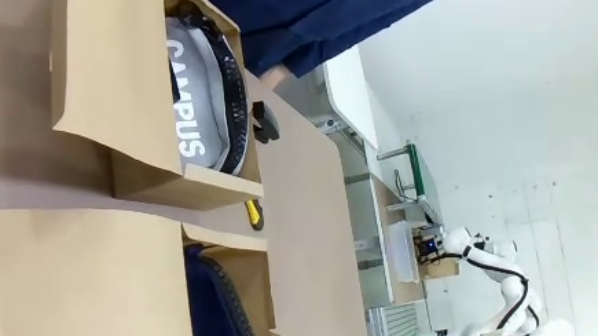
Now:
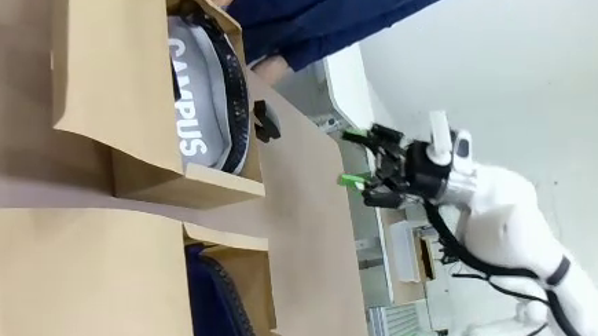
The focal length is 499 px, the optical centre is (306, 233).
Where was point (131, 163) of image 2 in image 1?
[130, 164]
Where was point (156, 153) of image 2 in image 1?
[155, 154]
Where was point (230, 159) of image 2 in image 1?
[228, 160]
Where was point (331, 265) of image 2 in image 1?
[330, 265]
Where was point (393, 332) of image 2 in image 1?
[393, 332]
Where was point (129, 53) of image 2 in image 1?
[128, 54]
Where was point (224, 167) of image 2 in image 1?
[223, 168]
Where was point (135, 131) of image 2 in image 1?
[134, 132]
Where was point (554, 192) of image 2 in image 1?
[553, 192]
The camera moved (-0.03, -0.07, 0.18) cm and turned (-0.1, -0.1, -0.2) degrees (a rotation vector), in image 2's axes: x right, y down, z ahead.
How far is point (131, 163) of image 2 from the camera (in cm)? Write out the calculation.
In image 1: (130, 164)
Lens distortion: too large to triangulate
Depth ≈ 46.9 cm
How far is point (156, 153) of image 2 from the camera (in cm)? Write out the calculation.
In image 1: (155, 154)
Lens distortion: too large to triangulate
Depth ≈ 39.7 cm
